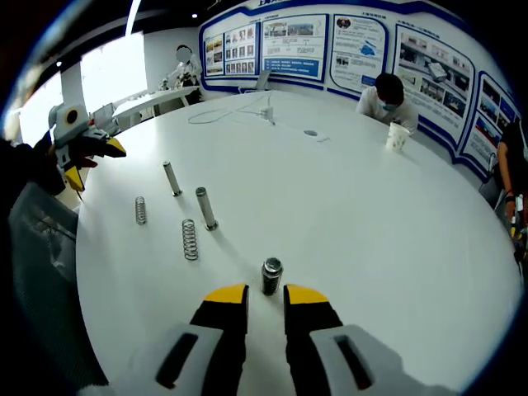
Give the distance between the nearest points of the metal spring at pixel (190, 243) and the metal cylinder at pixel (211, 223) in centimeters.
1.3
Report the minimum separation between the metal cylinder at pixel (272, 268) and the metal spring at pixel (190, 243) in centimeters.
8.0
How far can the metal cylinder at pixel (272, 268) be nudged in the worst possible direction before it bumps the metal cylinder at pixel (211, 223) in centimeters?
9.2
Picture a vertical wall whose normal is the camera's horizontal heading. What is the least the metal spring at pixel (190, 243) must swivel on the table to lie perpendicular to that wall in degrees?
20
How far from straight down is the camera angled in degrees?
47
